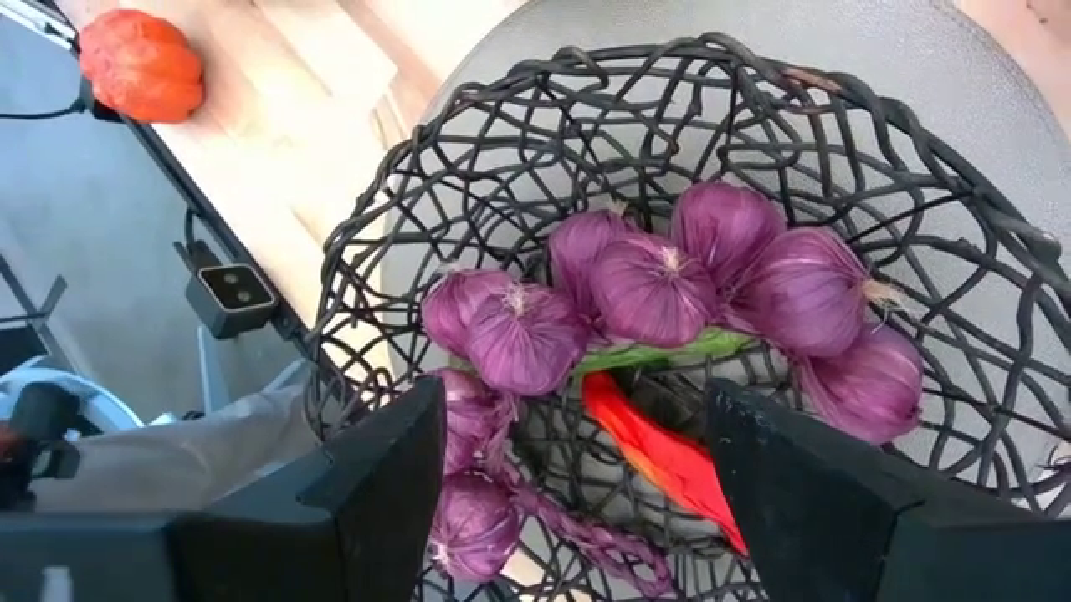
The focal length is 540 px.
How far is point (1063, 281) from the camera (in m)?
0.147
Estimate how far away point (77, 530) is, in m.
0.035
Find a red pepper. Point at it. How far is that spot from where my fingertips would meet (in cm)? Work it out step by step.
Where the fingertips would meet: at (583, 398), depth ~ 10.9 cm
Red pepper: at (666, 459), depth ~ 28.0 cm
Forward = object depth - fingertip depth = 28.0 - 10.9 = 17.1 cm
Right of the fingertips ~ 6.0 cm
Down from the fingertips ~ 6.1 cm
Straight-line distance = sqrt(forward**2 + right**2 + down**2) = sqrt(17.1**2 + 6.0**2 + 6.1**2) = 19.1 cm
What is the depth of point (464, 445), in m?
0.245
